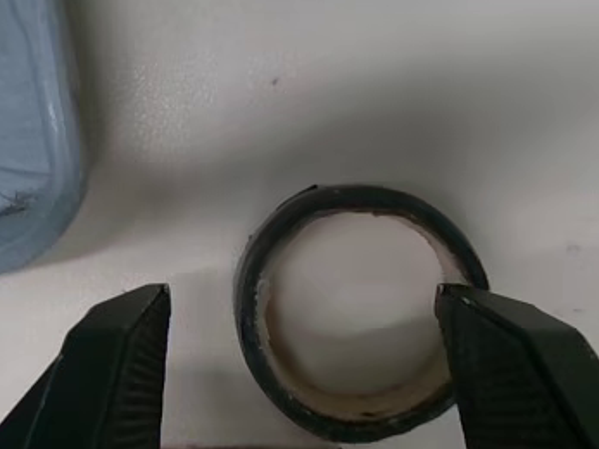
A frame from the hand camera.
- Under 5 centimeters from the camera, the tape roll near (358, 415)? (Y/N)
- N
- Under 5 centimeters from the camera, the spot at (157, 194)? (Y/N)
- N
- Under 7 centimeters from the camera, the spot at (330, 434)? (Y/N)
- N
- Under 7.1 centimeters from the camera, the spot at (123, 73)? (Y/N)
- N
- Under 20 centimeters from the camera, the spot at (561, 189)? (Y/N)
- Y
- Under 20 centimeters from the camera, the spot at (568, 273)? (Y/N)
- Y
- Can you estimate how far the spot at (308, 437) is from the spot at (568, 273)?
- ~5.0 centimeters
